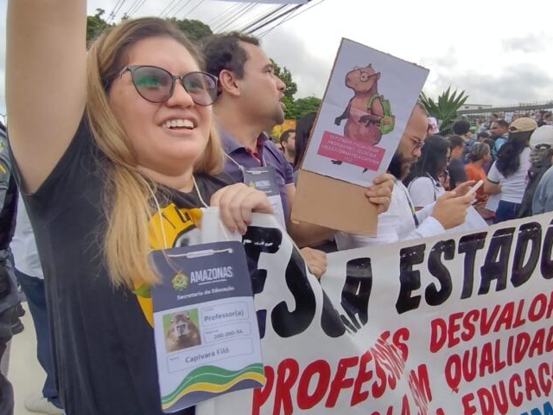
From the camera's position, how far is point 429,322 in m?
1.93

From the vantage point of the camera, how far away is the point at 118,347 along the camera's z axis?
99 cm

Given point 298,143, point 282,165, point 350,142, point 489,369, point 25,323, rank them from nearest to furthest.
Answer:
1. point 350,142
2. point 489,369
3. point 282,165
4. point 298,143
5. point 25,323

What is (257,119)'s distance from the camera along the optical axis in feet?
7.68

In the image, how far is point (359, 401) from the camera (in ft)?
5.29

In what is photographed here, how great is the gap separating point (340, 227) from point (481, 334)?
0.92m

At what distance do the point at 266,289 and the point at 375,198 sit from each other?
630 mm

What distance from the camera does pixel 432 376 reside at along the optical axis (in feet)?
6.26

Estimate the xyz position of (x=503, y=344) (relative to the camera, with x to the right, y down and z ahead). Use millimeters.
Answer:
(1088, 657, 2110)

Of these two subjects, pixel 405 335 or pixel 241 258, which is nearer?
pixel 241 258

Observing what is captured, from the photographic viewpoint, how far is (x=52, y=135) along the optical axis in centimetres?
92

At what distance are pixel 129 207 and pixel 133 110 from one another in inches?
9.4

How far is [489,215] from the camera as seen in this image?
19.8ft

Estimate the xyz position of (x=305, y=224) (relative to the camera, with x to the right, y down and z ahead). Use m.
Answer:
(0.13, 0.08, 2.02)

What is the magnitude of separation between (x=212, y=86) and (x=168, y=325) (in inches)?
25.0

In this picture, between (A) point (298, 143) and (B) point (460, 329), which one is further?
(A) point (298, 143)

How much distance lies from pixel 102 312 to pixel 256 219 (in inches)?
18.2

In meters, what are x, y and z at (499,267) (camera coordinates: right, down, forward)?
(1.07, 0.29, 2.12)

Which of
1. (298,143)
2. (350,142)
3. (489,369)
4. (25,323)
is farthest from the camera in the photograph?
(25,323)

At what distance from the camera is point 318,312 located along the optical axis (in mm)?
1526

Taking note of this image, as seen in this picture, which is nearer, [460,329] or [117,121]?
[117,121]

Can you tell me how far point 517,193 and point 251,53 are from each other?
4244 millimetres

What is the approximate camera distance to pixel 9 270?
2.19m
